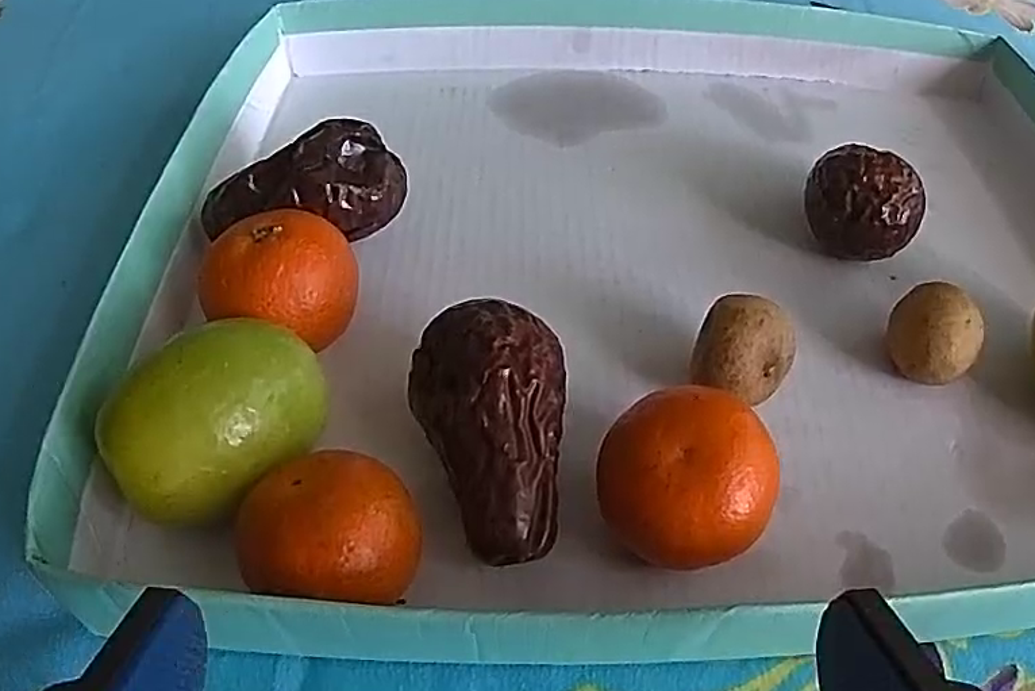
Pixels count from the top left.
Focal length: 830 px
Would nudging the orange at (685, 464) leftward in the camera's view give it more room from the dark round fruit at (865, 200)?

yes

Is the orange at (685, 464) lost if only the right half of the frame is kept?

no

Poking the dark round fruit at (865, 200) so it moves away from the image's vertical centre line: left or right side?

left

